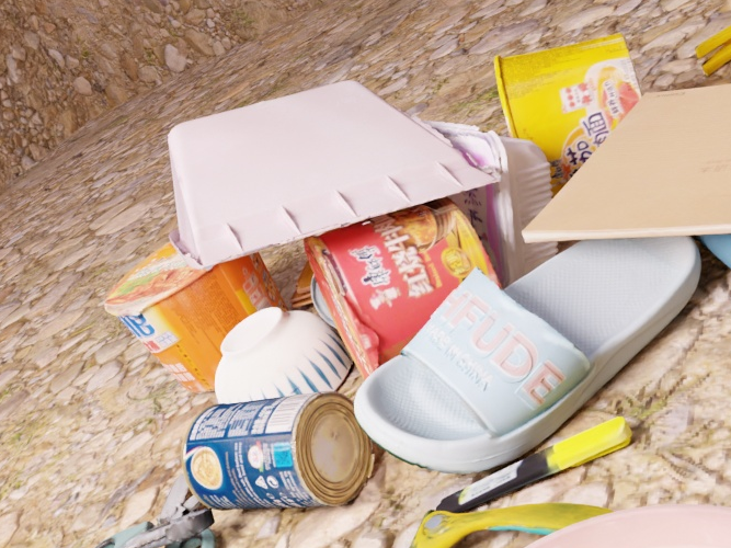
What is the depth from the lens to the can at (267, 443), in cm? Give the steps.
Opposite edges: (183, 457), (373, 446)
Physical span across the view ≈ 12.8 cm
Span in the image = √((373 - 183)² + (457 - 446)²) = 190 px
Focal length ≈ 1010 px
Distance = focal length × physical span / span in the image = 1010 × 12.8 / 190 = 68.0 cm
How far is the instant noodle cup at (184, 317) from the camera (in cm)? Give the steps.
Opposite edges: (154, 356), (257, 253)
Physical span across the view ≈ 13.6 cm
Span in the image = √((257 - 154)² + (356 - 253)²) = 146 px
Distance = focal length × physical span / span in the image = 1010 × 13.6 / 146 = 94.1 cm
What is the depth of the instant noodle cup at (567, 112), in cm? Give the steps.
Opposite edges: (518, 54), (558, 189)
Physical span across the view ≈ 12.1 cm
Span in the image = √((558 - 518)² + (189 - 54)²) = 141 px
Distance = focal length × physical span / span in the image = 1010 × 12.1 / 141 = 86.7 cm
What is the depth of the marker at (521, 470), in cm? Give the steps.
Opposite edges: (434, 509), (630, 427)
Physical span across the view ≈ 12.2 cm
Span in the image = √((630 - 434)² + (509 - 427)²) = 212 px
Distance = focal length × physical span / span in the image = 1010 × 12.2 / 212 = 58.1 cm
